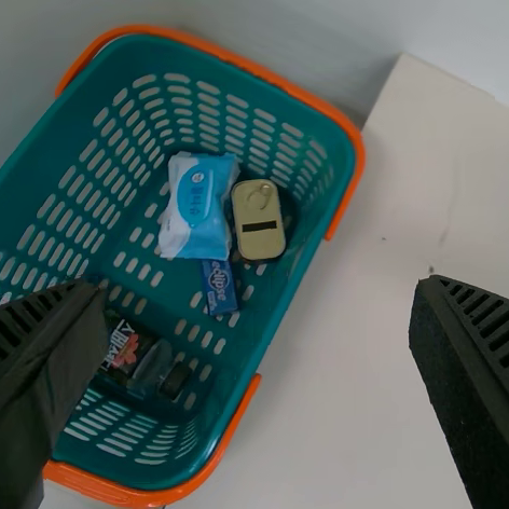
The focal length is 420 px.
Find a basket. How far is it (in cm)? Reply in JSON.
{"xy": [73, 205], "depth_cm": 42.5}
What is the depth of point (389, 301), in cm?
41.1
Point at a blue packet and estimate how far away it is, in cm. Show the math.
Position in the image: (195, 231)
Edges: (192, 257), (204, 155)
Span in pixels = √((204 − 192)² + (257 − 155)²) = 103 px
Real span ≈ 12.8 cm
Distance = focal length × real span ÷ span in pixels = 420 × 12.8 ÷ 103 = 52.2 cm
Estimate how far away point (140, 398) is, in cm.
46.9
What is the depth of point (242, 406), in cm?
31.2
